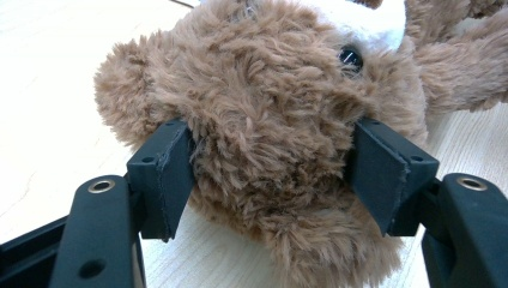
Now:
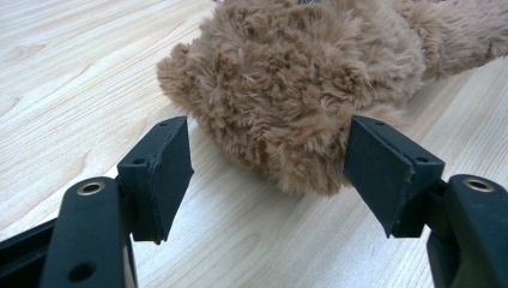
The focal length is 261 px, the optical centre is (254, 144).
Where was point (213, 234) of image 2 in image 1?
[177, 250]
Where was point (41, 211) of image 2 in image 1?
out of view
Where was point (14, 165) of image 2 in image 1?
out of view
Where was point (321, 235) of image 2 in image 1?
hidden
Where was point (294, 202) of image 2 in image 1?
hidden
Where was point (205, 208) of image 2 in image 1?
hidden
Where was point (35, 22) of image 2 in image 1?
out of view
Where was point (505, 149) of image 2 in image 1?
[474, 130]
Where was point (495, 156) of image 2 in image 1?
[466, 138]
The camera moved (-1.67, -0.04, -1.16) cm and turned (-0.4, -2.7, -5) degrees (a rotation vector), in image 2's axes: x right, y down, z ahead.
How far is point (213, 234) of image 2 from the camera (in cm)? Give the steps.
In image 1: (177, 250)
Lens distortion: small
With the camera's turn undone = (177, 250) rotated by (0.4, 2.7, 5) degrees = (182, 240)
Disparity in x = 182 - 213 = -31 px
Pixels from centre = 182 - 254 = -72 px
Depth = (focal length × move right - pixels from centre × move ahead) / disparity = (261 × (-1.67) - (-72) × (-1.16)) / (-31) = (-435.87 - 83.52) / (-31) = -519.39 / (-31) = 16.8 cm
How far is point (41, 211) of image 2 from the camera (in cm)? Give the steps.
In image 1: out of view, so can't triangulate
Depth by eye ≈ 16.9 cm
